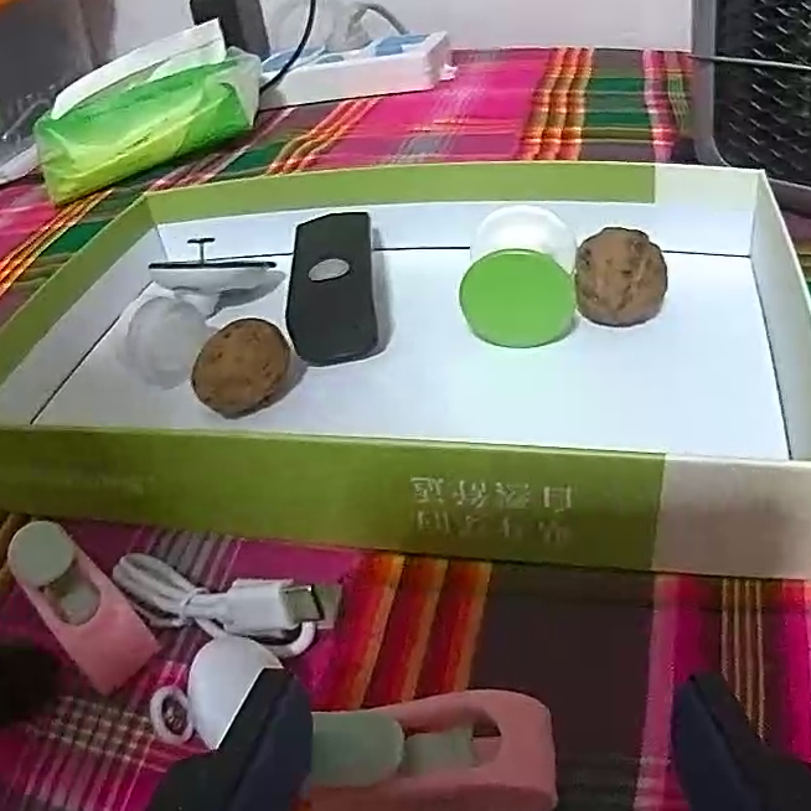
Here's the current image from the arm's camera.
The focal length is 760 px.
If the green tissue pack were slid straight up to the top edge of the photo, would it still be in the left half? yes
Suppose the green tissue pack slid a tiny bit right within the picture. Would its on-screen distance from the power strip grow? no
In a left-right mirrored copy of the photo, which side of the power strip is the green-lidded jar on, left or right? left
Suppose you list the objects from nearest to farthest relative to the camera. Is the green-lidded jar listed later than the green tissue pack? no
